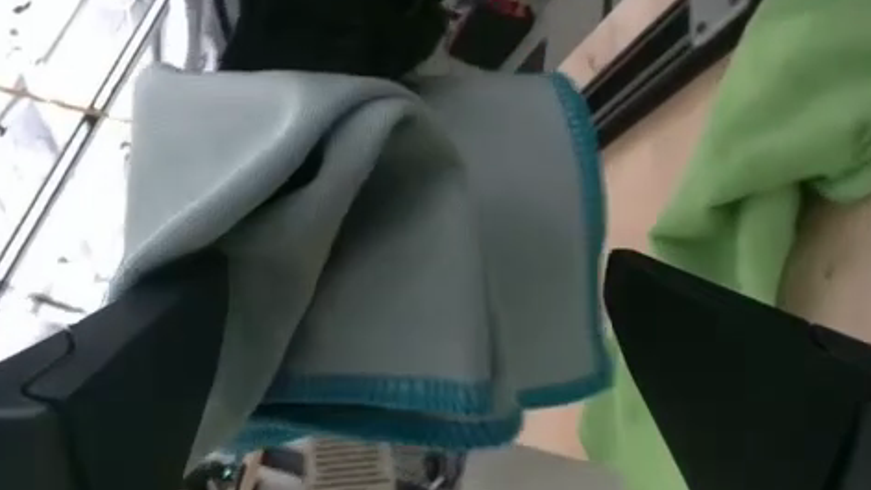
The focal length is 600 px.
From the hand's current position, the green towel at x=818, y=117 is to the right.
Seen from the wrist camera, the light blue microfiber towel at x=391, y=200 is offset from the fingertips by 0.5 cm to the left.
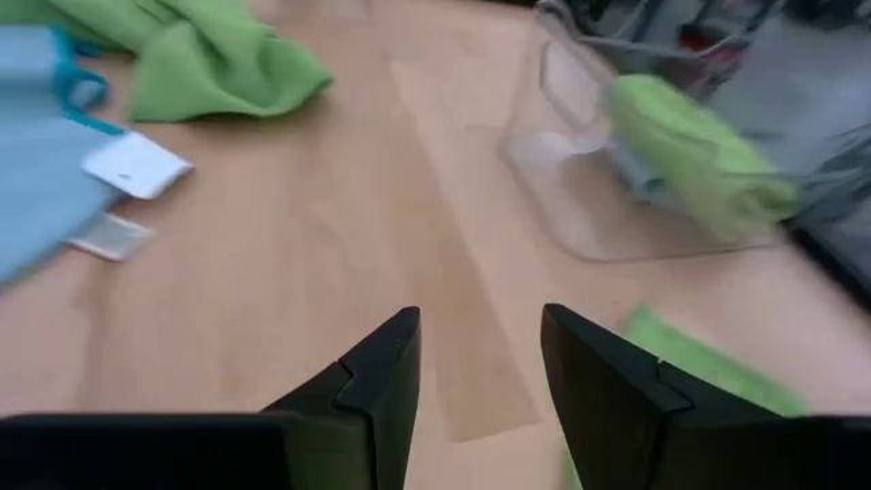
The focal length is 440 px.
From the hand's current position, the small light blue towel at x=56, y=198 is to the left.
Seen from the wrist camera, the white tag at x=131, y=164 is offset from the fingertips by 17.9 cm to the left.
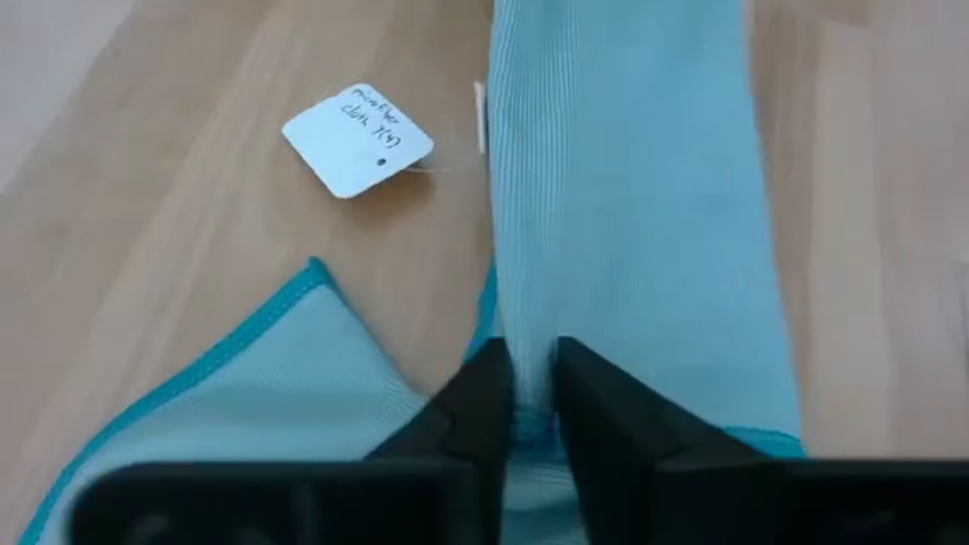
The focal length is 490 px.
From the hand's current position, the white tag at x=355, y=137 is to the left.
Seen from the wrist camera, the teal hem at x=314, y=277 is offset from the fingertips by 6.2 cm to the left.
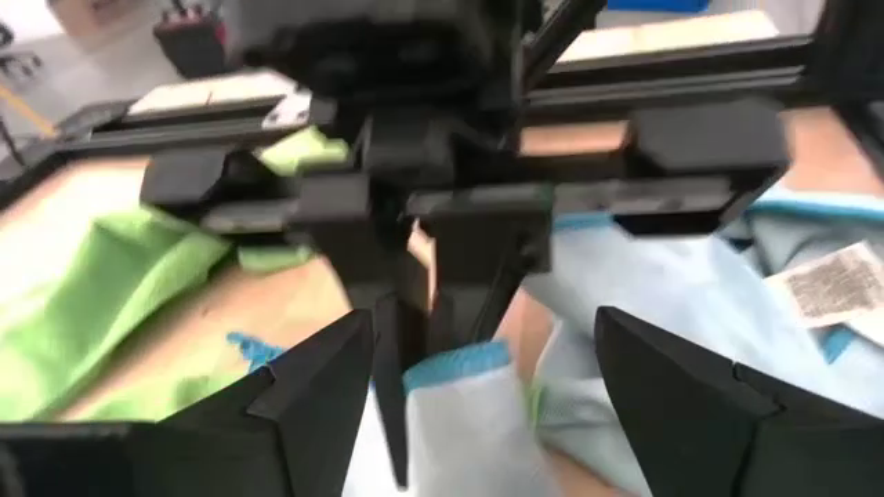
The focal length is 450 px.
From the hand's current position, the small white tag at x=833, y=287 is to the right.
